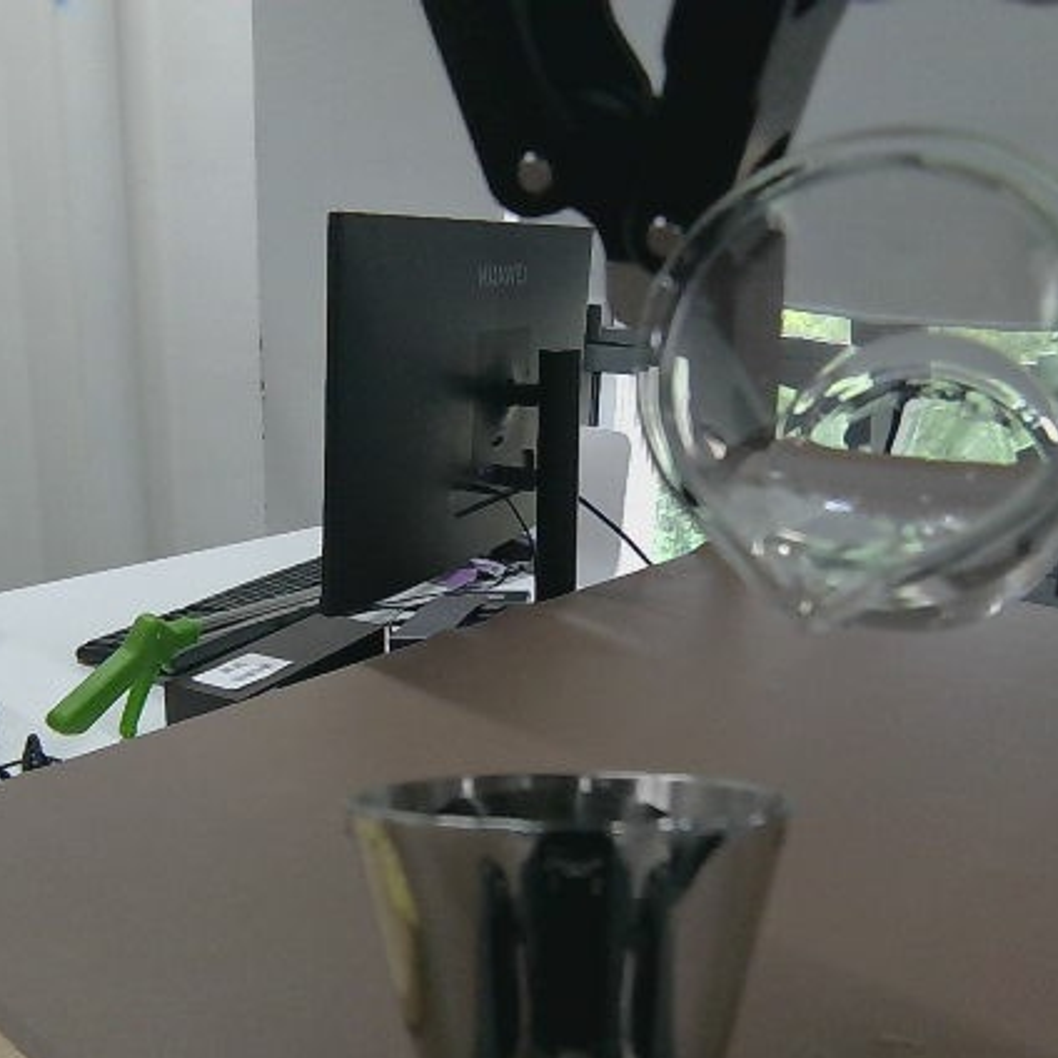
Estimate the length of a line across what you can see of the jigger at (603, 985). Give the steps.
Physical span ~ 4.4 cm
Edges: (395, 985), (744, 985)
Span in the image = 744 - 395 = 349 px
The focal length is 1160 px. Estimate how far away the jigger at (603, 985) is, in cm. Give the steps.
Distance = focal length * physical span / span in the image = 1160 * 4.4 / 349 = 14.6 cm
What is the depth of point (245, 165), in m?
2.26
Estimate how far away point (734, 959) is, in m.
0.14
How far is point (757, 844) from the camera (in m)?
0.14
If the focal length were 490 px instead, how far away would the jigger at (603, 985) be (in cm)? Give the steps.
Distance = focal length * physical span / span in the image = 490 * 4.4 / 349 = 6.2 cm
